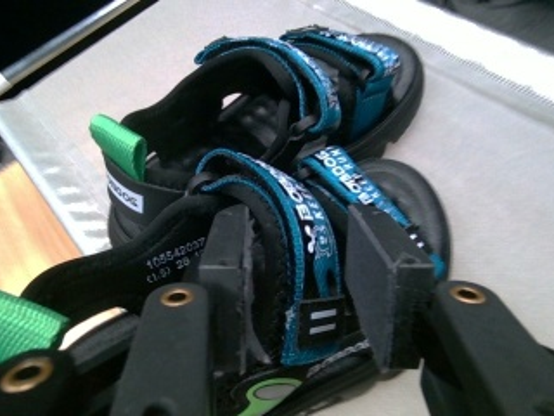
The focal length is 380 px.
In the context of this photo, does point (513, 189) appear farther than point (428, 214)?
Yes

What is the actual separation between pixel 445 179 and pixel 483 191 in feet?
0.06

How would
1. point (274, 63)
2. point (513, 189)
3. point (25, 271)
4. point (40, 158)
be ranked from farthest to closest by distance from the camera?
point (25, 271) → point (40, 158) → point (513, 189) → point (274, 63)

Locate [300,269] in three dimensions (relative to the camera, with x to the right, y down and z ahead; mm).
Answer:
(6, 15, 94)

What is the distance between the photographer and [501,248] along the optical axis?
0.570 feet

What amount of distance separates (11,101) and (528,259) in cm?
33.8

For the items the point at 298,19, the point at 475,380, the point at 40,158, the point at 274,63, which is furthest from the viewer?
the point at 298,19

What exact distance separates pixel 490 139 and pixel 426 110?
3.8 cm

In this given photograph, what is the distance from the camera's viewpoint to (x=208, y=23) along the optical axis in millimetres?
284

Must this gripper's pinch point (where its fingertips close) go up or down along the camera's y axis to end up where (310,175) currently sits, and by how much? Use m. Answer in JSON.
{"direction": "up", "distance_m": 0.019}

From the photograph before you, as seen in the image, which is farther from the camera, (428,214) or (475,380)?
(428,214)

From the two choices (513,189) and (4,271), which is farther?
(4,271)

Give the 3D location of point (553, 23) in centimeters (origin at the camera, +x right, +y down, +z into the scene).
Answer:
(99.7, -66.7, 137.6)

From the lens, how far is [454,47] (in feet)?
0.76

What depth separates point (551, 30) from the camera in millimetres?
1362

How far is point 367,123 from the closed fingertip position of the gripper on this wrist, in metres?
0.10

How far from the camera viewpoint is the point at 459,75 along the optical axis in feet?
0.73

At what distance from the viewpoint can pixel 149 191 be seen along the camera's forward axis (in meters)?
0.11

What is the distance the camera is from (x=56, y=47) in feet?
0.96

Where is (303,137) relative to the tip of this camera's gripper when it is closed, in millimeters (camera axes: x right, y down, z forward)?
(4, -34, 36)

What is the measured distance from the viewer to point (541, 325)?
156 mm

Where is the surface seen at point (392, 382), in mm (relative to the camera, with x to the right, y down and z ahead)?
(47, 72, 155)

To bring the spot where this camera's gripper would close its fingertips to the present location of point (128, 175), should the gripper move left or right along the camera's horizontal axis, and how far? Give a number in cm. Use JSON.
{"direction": "left", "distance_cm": 5.0}

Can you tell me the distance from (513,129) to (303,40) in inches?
4.78

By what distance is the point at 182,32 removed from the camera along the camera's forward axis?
0.28 metres

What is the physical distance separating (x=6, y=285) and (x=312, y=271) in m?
0.45

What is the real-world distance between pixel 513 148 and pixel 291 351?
6.61 inches
